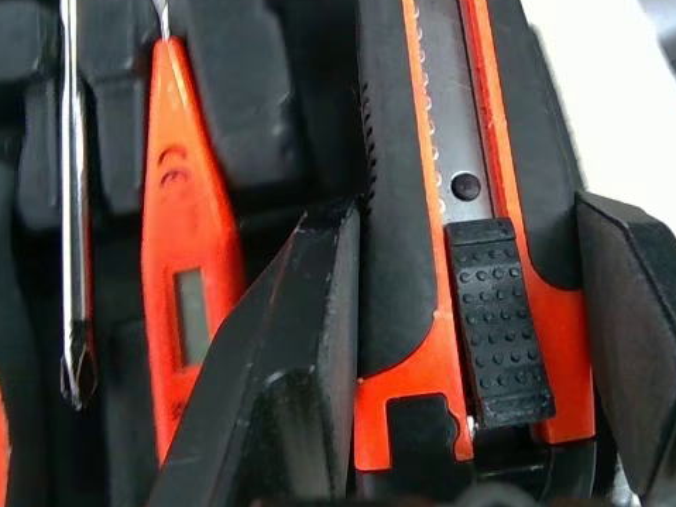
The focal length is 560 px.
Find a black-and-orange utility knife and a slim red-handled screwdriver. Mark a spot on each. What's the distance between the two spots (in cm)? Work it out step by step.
Black-and-orange utility knife: at (449, 124), depth ≈ 11.1 cm
Slim red-handled screwdriver: at (181, 266), depth ≈ 10.2 cm
Difference across the image ≈ 5.7 cm
Depth difference = 11.1 − 10.2 = 0.9 cm
Total distance = √(difference across the image² + depth difference²) = √(5.7² + 0.9²) = 5.8 cm
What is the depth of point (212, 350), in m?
0.066
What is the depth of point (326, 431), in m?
0.066
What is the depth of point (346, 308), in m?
0.080
